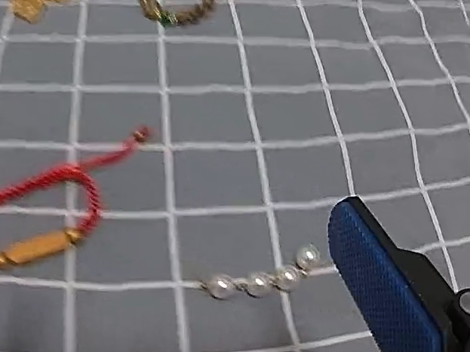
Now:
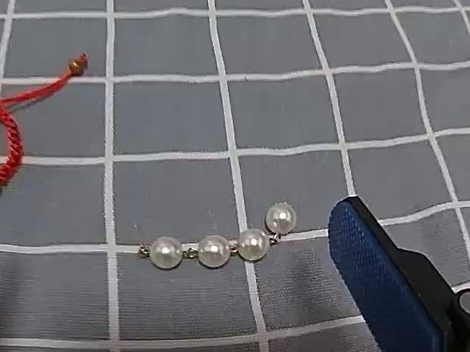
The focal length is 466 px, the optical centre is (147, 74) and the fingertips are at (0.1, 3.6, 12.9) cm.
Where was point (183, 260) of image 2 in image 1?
[235, 291]
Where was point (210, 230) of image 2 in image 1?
[254, 267]
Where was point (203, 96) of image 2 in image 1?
[243, 161]
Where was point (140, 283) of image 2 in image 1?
[201, 310]
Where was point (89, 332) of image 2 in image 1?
[163, 349]
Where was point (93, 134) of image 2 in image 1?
[157, 193]
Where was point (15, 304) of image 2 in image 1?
[102, 331]
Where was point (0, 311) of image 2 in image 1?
[90, 336]
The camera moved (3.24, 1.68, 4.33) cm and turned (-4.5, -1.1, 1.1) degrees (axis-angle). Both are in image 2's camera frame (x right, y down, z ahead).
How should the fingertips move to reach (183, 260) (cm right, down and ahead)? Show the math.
Same point in image 1: (235, 291)
Lens distortion: too large to triangulate
Estimated depth ≈ 15.8 cm
Right of the camera ≈ 1.3 cm
Down from the camera ≈ 6.7 cm
Offset = (right, down, depth) − fingertips = (1.3, 6.7, 15.8) − (0.1, 3.6, 12.9) = (1.2, 3.1, 2.9) cm
Would closing now pinch that exact spot? no
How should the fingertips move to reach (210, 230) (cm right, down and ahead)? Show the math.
Same point in image 1: (254, 267)
Lens distortion: too large to triangulate
Estimated depth ≈ 16.5 cm
Right of the camera ≈ 2.3 cm
Down from the camera ≈ 5.8 cm
Offset = (right, down, depth) − fingertips = (2.3, 5.8, 16.5) − (0.1, 3.6, 12.9) = (2.2, 2.2, 3.6) cm
Would closing now pinch that exact spot? no
